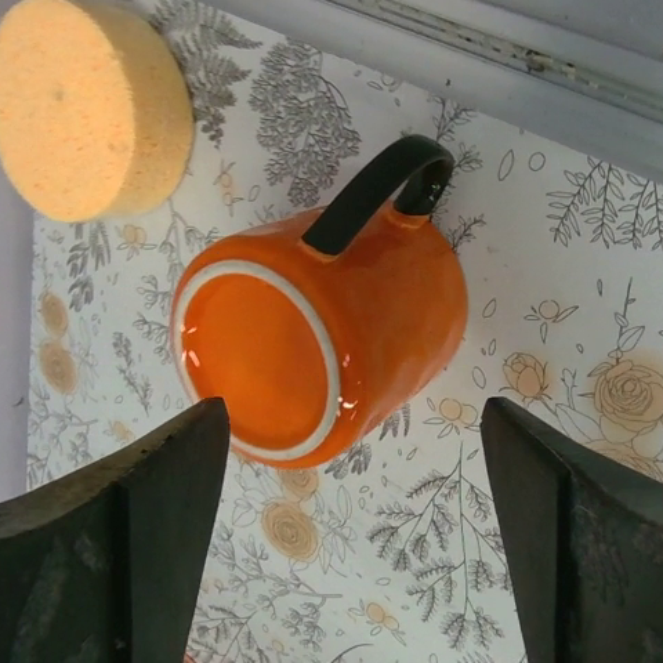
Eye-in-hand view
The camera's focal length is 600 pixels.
Operator: So is the orange mug @ (316, 325) left of the fingers, or right of them?
1. right 2. left
Robot: 2
Operator: how much further forward from the gripper tips to the orange mug @ (316, 325)
1. 1.6 cm 2. 3.6 cm
Robot: 2
